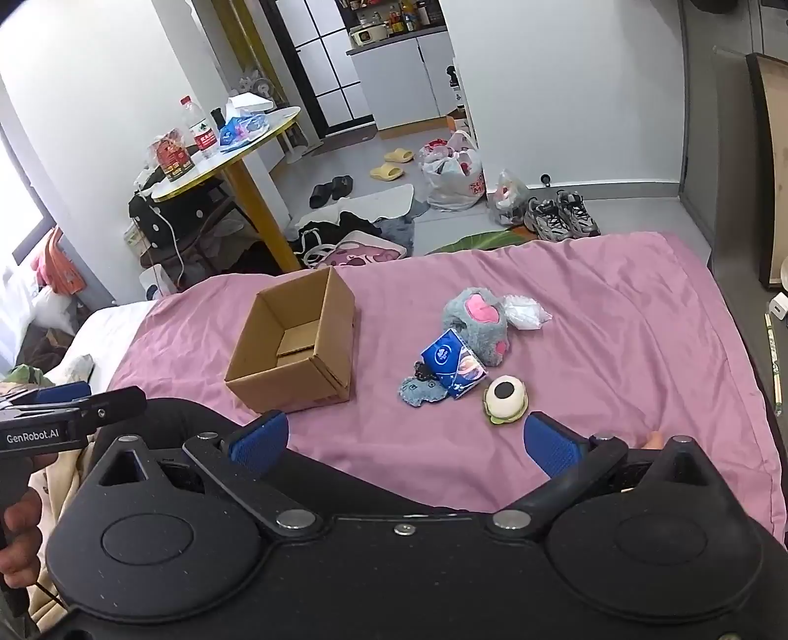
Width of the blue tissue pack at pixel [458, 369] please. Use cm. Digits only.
6.9
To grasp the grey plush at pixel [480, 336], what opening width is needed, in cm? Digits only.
9.1
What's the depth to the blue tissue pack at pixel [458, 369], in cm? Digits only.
41.6
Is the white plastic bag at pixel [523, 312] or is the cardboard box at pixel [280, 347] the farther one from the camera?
cardboard box
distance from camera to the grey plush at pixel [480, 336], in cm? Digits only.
41.6
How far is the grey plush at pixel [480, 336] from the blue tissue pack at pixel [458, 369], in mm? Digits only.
46
